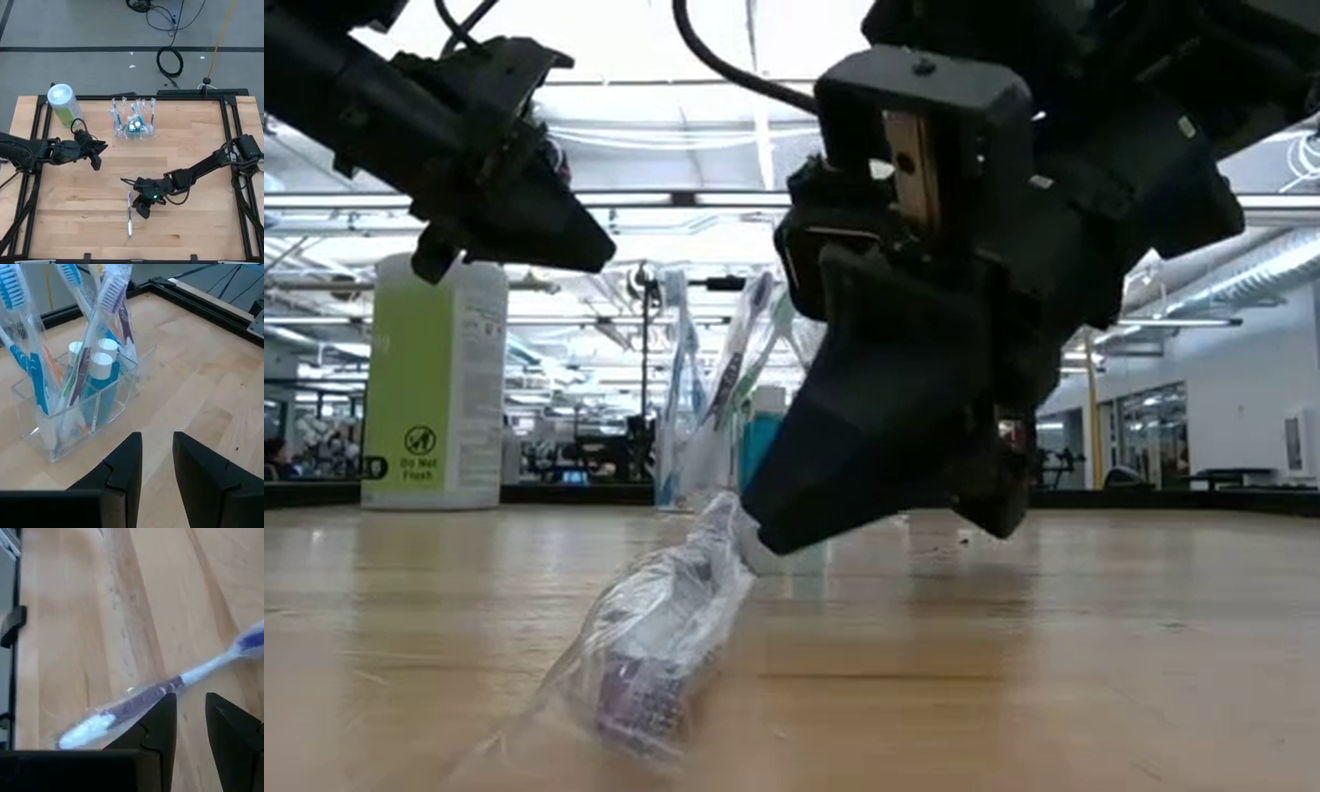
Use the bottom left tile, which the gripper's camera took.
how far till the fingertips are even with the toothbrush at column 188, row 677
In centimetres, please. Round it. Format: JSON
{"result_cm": 2}
